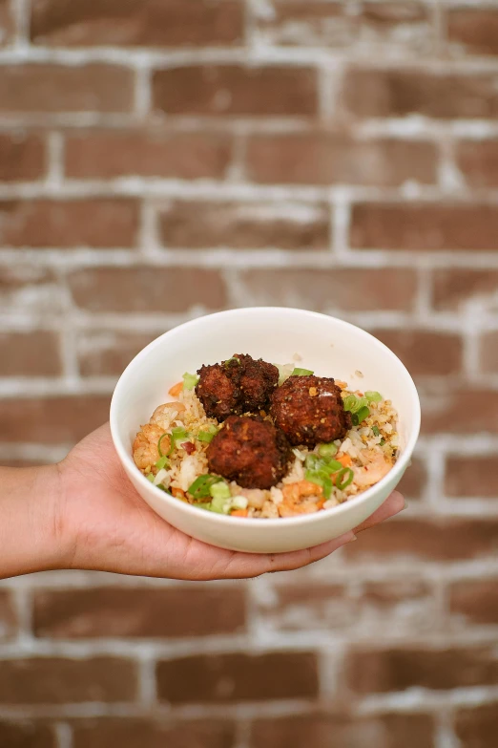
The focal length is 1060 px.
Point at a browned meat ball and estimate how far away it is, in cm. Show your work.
Position in the image: (249, 452)
Opposite edges: (210, 443), (288, 460)
Size in the image = √((288 - 210)² + (460 - 443)²) = 80 px
Real size ≈ 4.4 cm
Distance = focal length · real size / size in the image = 1060 · 4.4 / 80 = 58.3 cm
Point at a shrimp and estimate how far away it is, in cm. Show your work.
Position in the image: (300, 499)
Opposite edges: (278, 507), (322, 491)
Size in the image = √((322 - 278)² + (507 - 491)²) = 47 px
Real size ≈ 2.6 cm
Distance = focal length · real size / size in the image = 1060 · 2.6 / 47 = 58.6 cm
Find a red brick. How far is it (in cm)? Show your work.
Position in the image: (138, 612)
Opposite edges: (33, 614), (243, 610)
Size in the image = √((243 - 33)² + (614 - 610)²) = 210 px
Real size ≈ 17.4 cm
Distance = focal length · real size / size in the image = 1060 · 17.4 / 210 = 87.8 cm
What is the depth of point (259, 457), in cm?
57.9
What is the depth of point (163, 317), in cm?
82.5
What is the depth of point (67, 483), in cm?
66.8
